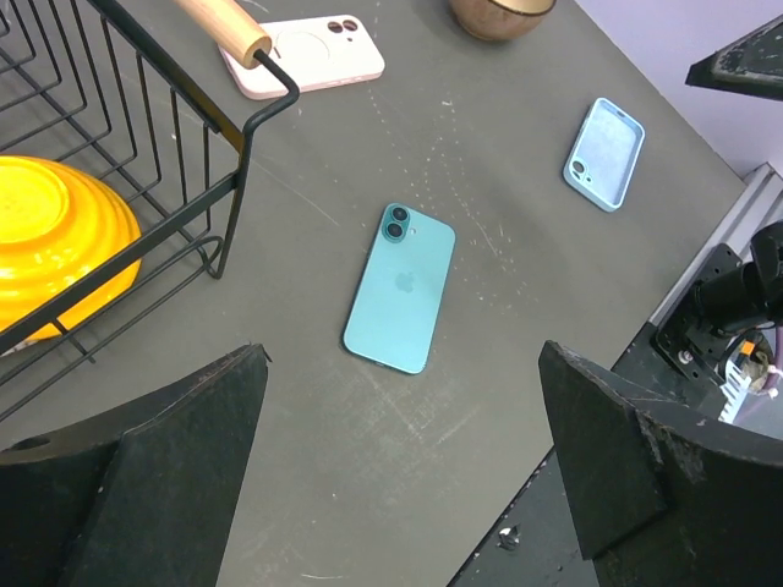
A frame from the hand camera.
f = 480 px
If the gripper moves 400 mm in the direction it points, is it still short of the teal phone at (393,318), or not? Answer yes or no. No
